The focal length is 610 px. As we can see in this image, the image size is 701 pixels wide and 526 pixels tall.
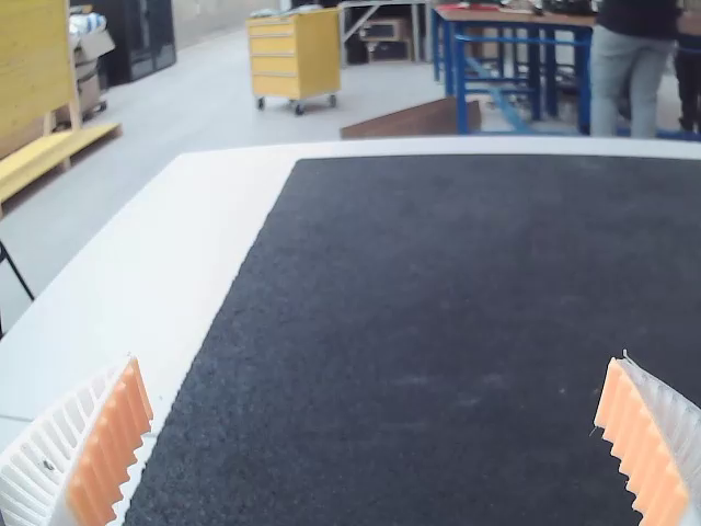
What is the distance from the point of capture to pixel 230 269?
647mm

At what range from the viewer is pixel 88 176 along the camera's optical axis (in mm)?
3663

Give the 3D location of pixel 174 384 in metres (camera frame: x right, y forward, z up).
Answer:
(-0.169, 0.472, -0.092)

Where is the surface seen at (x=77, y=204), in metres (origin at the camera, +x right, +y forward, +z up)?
(-1.784, 3.160, 0.412)

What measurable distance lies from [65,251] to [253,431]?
8.543ft

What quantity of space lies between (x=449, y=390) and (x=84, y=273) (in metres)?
0.498

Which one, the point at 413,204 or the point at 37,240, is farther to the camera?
the point at 37,240

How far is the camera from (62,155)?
385.2 cm

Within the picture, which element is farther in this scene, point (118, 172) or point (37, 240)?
point (118, 172)

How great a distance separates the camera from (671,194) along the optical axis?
30.48 inches

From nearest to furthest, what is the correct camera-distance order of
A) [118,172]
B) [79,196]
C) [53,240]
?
[53,240]
[79,196]
[118,172]

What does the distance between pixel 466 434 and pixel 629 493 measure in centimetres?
12.2

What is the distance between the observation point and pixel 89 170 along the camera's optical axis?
3.793 m

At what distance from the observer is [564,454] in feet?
1.188

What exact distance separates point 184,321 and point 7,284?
2.338m

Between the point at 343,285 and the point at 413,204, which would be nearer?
the point at 343,285

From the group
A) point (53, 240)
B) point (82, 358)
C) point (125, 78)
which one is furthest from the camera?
point (125, 78)

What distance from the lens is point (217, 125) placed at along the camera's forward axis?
15.083 ft

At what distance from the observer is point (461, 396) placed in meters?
0.425

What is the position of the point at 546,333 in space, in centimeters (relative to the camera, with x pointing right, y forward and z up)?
(14.1, 48.8, -5.0)

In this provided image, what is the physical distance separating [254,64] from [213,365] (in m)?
4.969

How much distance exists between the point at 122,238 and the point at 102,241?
0.108 ft

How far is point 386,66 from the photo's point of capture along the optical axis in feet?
22.474
